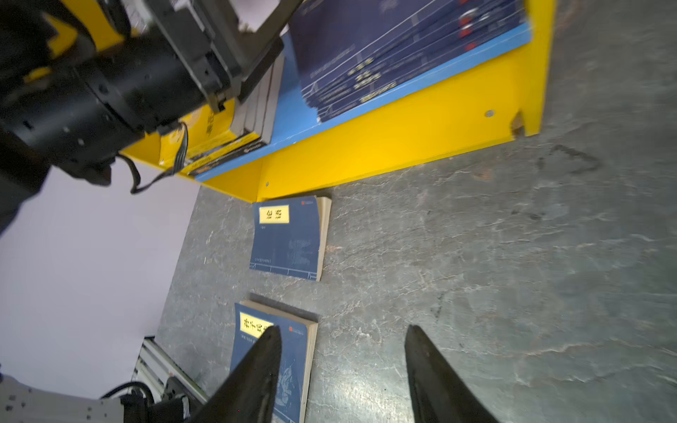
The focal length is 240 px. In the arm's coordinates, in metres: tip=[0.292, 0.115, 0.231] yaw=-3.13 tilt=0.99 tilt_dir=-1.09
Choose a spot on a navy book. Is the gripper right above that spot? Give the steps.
Navy book: at (290, 221)
Spot straight below the gripper: (454, 319)
Error right in the picture: about -0.252 m
Error up in the picture: about 0.147 m
Picture right, in the arm's axes = (cos(yaw), sin(yaw)) = (cos(-3.13), sin(-3.13)) = (-1.000, -0.012)
Picture up, in the arm's axes = (-sin(yaw), cos(yaw)) = (0.012, -1.000)
Move = error right * picture right + error up * picture up = -0.252 * (-1.000, -0.012) + 0.147 * (0.012, -1.000) = (0.254, -0.144) m
New position = tip + move = (0.292, 0.115) + (0.254, -0.144) = (0.546, -0.029) m
Length of the move = sqrt(0.254^2 + (-0.144)^2) = 0.292 m
Lined up (within 0.02 m)? 0.292 >= 0.02, so no
